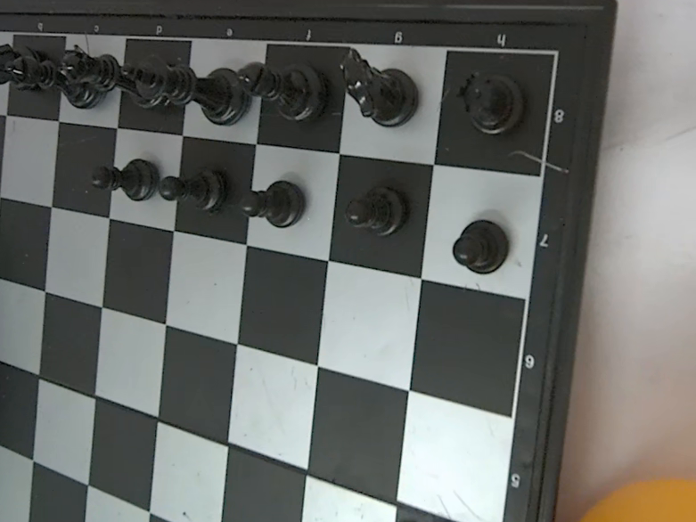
Does the spot at pixel (380, 418) fall at a range of less than 12 centimeters from the camera? Yes or no?
Answer:
No.
what depth is the spot at pixel (627, 308) at
Answer:
18.5 centimeters.
Compute the depth of the spot at pixel (397, 300) in camera coordinates.
Answer:
20.2 centimeters.
What distance separates the spot at pixel (321, 76) from the camera?
Answer:
20.9 centimeters.
Determine the distance from the spot at pixel (206, 183) to the spot at pixel (427, 181).
Answer:
8.5 centimeters.
How far away from the viewer does the spot at pixel (410, 67) sit?
Answer:
19.4 centimeters.
how far the spot at pixel (397, 300) from the spot at pixel (321, 76)
Answer:
7.8 centimeters.
